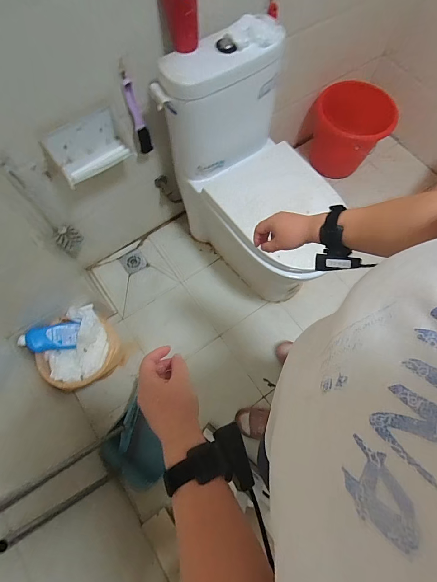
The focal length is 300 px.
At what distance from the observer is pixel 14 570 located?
0.610 meters

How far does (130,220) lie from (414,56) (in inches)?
59.00

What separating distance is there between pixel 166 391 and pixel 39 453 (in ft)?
2.852

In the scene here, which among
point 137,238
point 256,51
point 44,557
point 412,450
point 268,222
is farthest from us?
point 137,238

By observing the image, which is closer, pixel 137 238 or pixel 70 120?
pixel 70 120

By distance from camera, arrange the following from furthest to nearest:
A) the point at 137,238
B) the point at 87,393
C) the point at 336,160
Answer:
the point at 336,160 > the point at 137,238 > the point at 87,393

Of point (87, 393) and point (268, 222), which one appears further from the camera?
point (87, 393)

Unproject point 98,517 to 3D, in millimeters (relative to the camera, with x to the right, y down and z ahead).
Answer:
(-344, 650, 867)

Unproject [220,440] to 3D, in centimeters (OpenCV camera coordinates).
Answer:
(0.3, 17.8, 35.8)

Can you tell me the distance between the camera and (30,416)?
1012 mm

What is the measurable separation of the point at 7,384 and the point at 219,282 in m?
0.888

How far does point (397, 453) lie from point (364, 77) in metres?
1.847

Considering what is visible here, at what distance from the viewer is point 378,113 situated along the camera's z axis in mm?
1551

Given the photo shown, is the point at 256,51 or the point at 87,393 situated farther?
the point at 87,393

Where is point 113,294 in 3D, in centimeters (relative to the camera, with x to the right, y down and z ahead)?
(-46.2, 1.5, 132.7)

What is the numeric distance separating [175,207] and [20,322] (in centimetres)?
78.0

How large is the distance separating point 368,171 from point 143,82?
1321 mm

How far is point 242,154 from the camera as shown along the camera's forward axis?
3.603 ft

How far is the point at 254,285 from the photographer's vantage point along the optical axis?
4.419 ft

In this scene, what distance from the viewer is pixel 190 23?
72.2 centimetres

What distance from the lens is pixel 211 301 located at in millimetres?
1354

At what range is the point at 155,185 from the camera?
4.010 ft

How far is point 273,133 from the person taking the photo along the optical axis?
1535 millimetres
